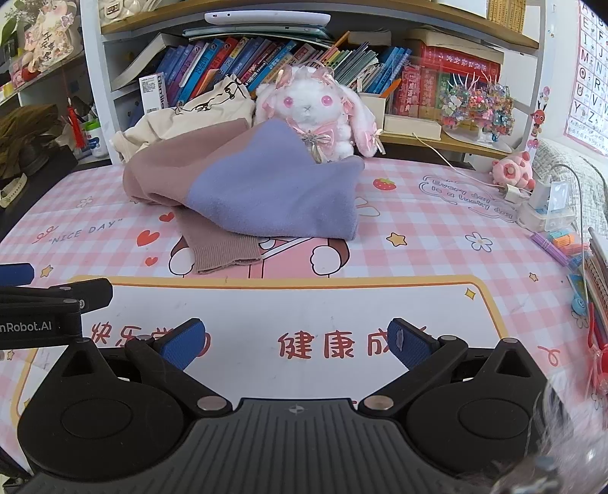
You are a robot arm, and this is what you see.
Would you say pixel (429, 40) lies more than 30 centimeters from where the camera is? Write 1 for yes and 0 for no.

1

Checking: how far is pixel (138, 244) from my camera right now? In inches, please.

13 inches

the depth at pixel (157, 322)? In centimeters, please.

25 centimeters

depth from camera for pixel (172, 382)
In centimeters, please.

6 centimeters

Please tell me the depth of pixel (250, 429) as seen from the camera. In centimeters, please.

5 centimeters

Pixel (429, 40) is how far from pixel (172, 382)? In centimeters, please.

66 centimeters

